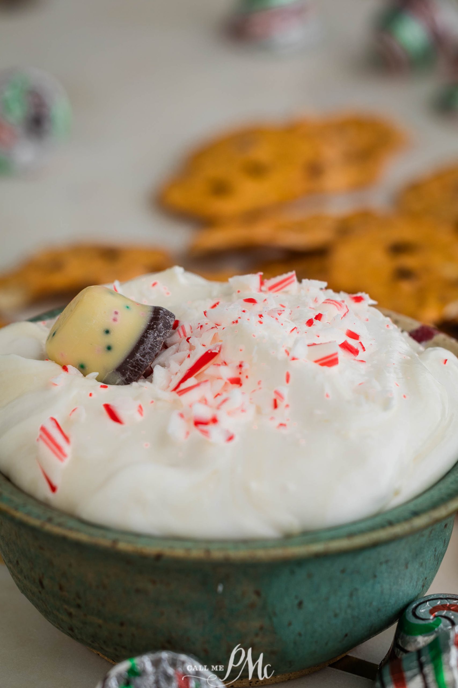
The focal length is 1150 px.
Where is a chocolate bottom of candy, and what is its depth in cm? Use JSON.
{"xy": [143, 349], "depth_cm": 21.7}
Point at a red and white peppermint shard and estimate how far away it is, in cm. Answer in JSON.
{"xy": [53, 452], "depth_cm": 19.7}
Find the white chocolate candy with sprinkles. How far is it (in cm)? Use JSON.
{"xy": [108, 336], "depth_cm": 21.7}
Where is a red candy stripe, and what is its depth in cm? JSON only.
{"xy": [199, 365], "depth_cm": 20.9}
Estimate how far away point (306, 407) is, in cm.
20.1
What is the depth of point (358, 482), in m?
0.194
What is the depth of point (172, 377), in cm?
21.1
